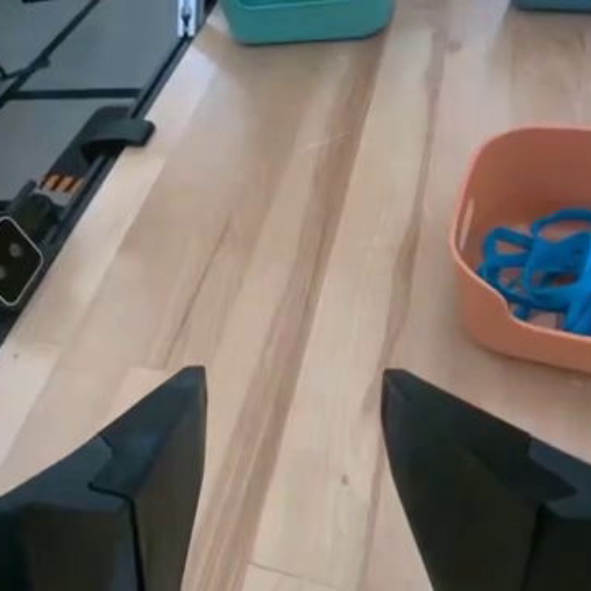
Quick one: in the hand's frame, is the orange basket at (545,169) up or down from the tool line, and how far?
up by 0.023 metres
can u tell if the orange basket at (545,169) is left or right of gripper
right
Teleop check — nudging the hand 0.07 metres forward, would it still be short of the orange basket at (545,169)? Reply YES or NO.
YES
